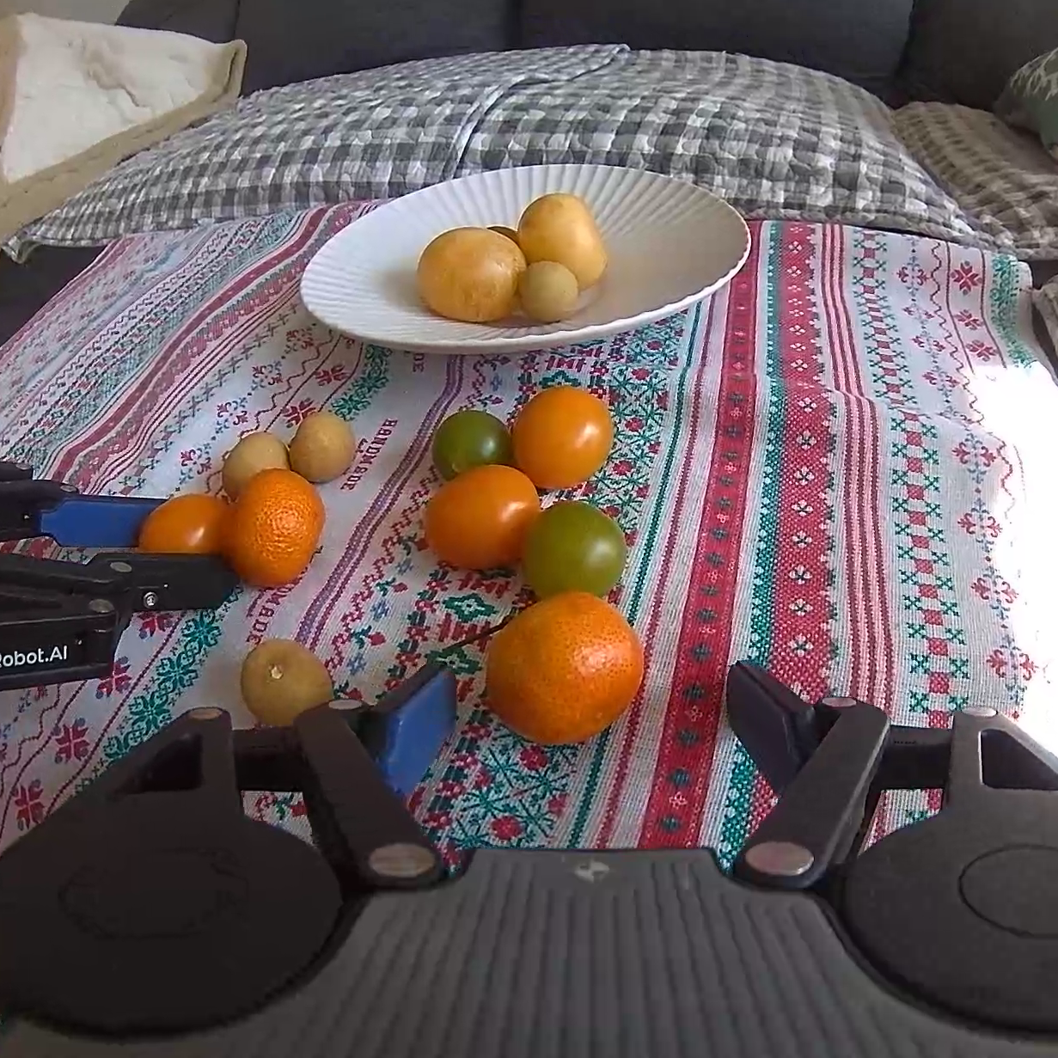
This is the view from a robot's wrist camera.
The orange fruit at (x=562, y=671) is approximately 37 mm in width.
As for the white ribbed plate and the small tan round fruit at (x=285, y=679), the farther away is the white ribbed plate.
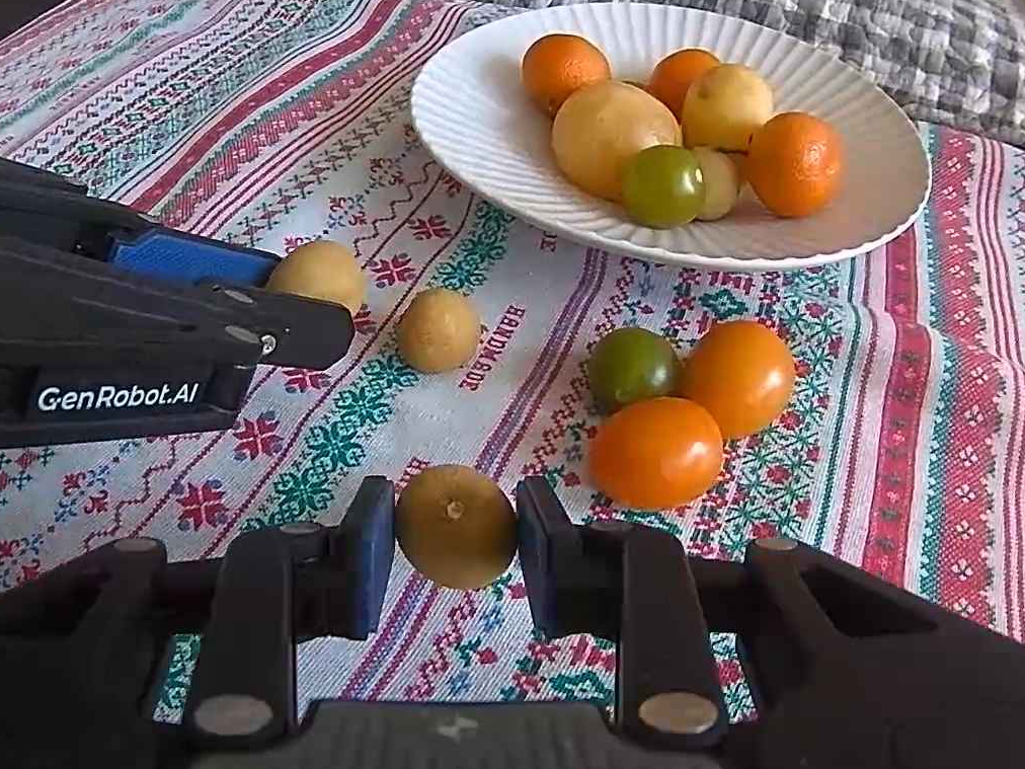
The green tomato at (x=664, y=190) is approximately 28 mm in width.
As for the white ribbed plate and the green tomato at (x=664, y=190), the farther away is the white ribbed plate.
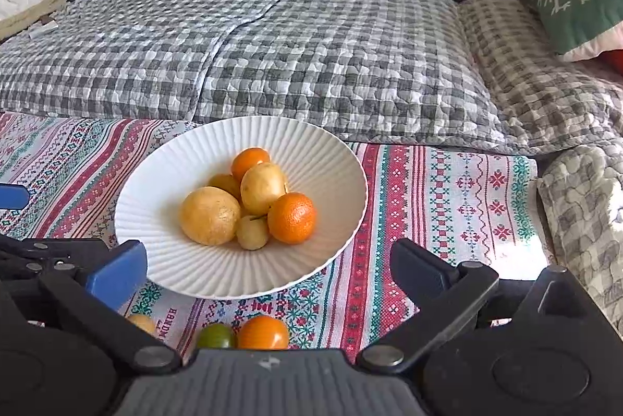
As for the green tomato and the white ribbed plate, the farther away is the white ribbed plate.
